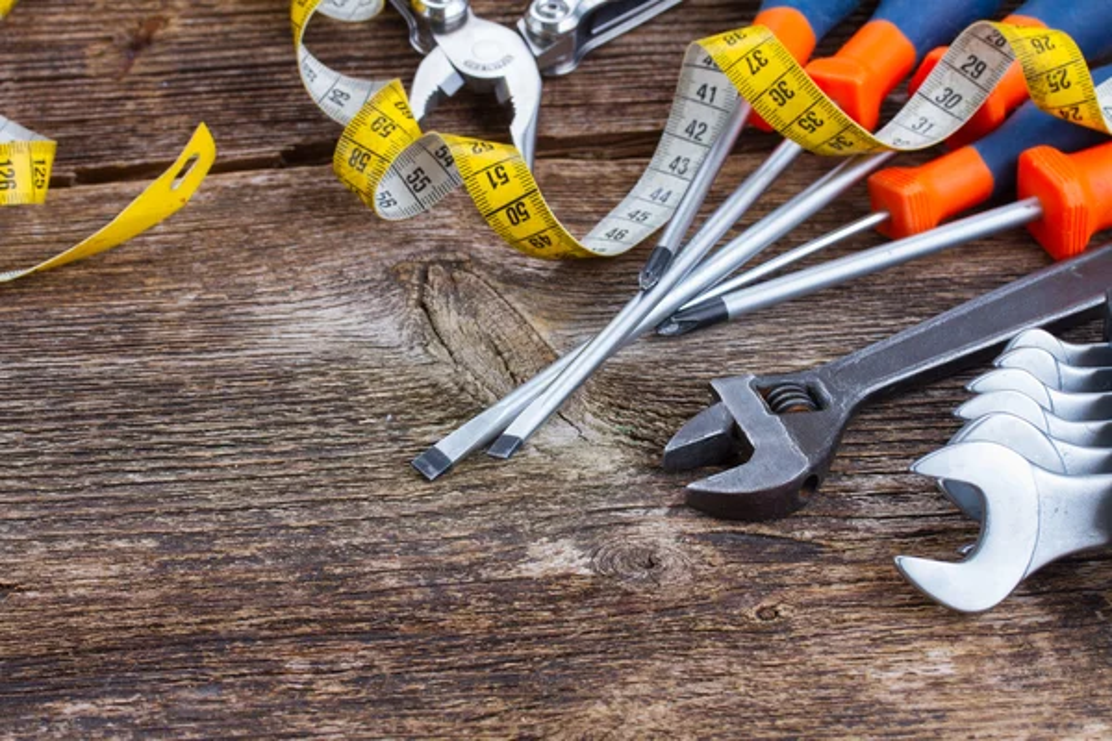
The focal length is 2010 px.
what is distance of the adjustable wrench jaw at pixel <762, 443> to the camera
Report lengths in cm. Return JSON.
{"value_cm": 53.1}
Using depth, how far is the adjustable wrench jaw at pixel <762, 443> from the metal screwdriver shaft at pixel <536, 384>? Report lengths in cm. Return JSON.
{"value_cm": 6.9}
how far between the spot at pixel <479, 395> and the spot at pixel <927, 541>
Report lengths in cm. Return JSON.
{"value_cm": 13.3}
Depth estimate for the metal screwdriver shaft at pixel <536, 384>, please. Report lengths in cm. Return JSON.
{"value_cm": 56.2}
How far is the spot at pixel <1038, 186> located from the spot at pixel <538, 567>? Report lengths in cm. Return JSON.
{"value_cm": 19.3}
What's the distance to the spot at pixel <538, 567> from the camera position? Report lengths in cm. Return JSON.
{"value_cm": 53.1}
Need depth of the spot at pixel <479, 395> from the camera. Report lengths in cm. Return JSON.
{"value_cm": 57.4}
